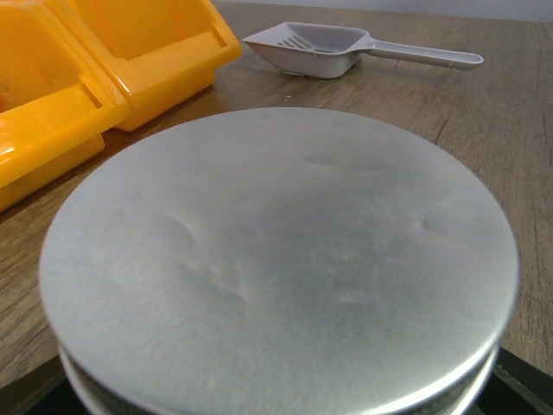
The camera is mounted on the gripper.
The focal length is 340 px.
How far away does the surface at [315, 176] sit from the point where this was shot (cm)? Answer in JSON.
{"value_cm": 6.7}

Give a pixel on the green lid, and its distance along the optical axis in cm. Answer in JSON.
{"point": null, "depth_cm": null}

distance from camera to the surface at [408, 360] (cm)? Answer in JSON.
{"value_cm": 3.8}

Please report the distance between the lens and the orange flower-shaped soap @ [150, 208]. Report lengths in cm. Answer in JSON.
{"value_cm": null}

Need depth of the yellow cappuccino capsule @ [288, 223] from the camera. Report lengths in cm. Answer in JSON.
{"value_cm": null}

